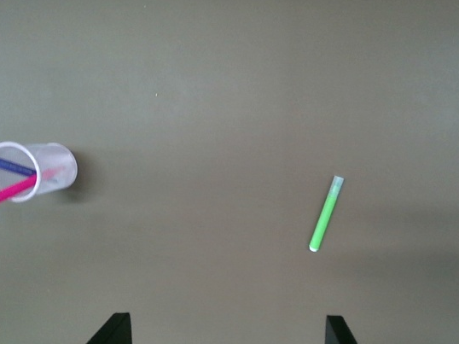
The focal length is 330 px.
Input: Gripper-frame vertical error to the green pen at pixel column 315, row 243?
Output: Move 2 inches down.
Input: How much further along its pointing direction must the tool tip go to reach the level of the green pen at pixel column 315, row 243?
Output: Close to 15 inches.
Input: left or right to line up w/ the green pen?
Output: The green pen? right.
